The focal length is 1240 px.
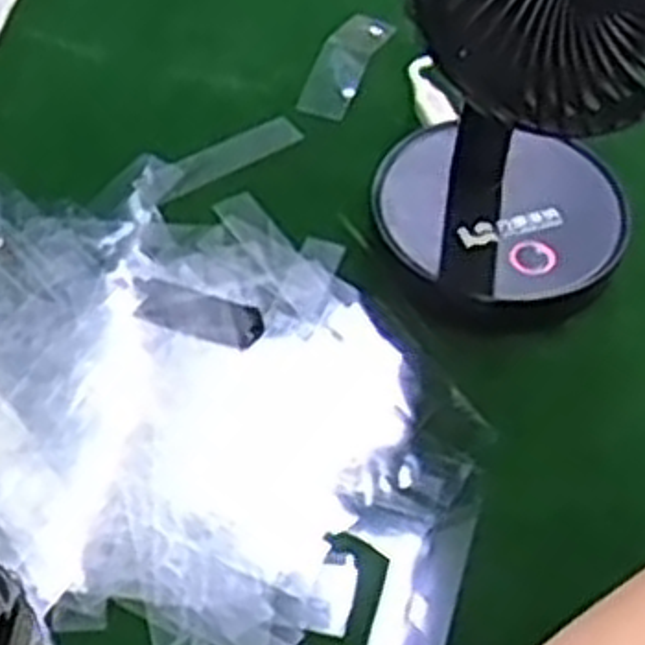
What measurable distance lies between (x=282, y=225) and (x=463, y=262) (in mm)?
74

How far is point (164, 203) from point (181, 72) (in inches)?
3.21

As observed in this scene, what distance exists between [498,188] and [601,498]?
0.389 ft

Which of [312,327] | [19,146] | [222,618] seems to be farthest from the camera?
[19,146]

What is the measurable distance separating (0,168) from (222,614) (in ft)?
0.671

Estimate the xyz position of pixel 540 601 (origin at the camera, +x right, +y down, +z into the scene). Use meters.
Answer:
(0.064, 0.082, 0.362)

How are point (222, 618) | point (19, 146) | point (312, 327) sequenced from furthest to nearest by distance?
point (19, 146)
point (312, 327)
point (222, 618)

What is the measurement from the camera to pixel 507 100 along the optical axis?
13.58 inches

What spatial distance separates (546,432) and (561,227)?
75mm

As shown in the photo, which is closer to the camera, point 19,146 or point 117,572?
point 117,572

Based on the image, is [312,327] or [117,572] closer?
[117,572]

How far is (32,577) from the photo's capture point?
0.364 metres

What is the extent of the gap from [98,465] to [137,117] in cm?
17.1

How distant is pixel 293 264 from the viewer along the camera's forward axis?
1.474 feet

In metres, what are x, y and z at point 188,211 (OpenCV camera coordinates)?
(-0.050, -0.042, 0.467)

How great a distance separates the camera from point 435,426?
406mm

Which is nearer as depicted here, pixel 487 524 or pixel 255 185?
pixel 487 524

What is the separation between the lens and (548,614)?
35.9 centimetres

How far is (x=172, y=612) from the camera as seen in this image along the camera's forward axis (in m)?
0.360

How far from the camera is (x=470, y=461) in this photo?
0.399 meters

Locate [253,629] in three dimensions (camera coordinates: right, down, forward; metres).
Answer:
(-0.020, 0.089, 0.358)

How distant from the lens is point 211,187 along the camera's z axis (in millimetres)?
473

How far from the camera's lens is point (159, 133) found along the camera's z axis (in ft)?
1.632
